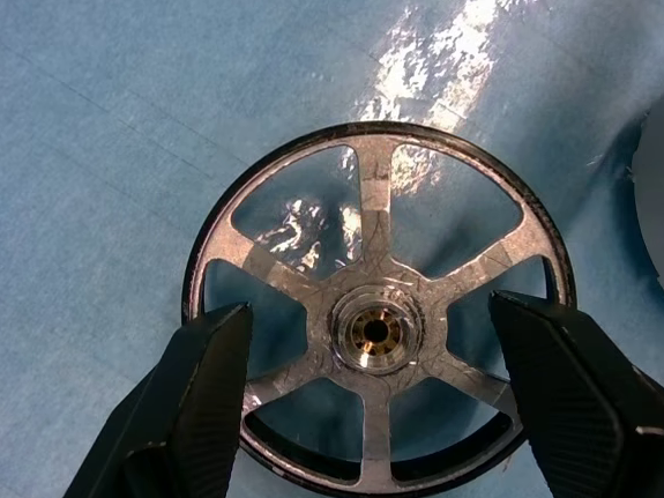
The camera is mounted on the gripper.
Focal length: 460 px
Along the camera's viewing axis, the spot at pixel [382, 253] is 0.10 meters out.
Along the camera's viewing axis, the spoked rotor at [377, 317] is 0.10 meters out.
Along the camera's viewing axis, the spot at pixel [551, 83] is 0.14 meters out.
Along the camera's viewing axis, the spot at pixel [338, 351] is 0.10 meters out.
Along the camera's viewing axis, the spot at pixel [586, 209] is 0.14 meters out.
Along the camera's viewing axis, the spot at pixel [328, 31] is 0.14 meters out.
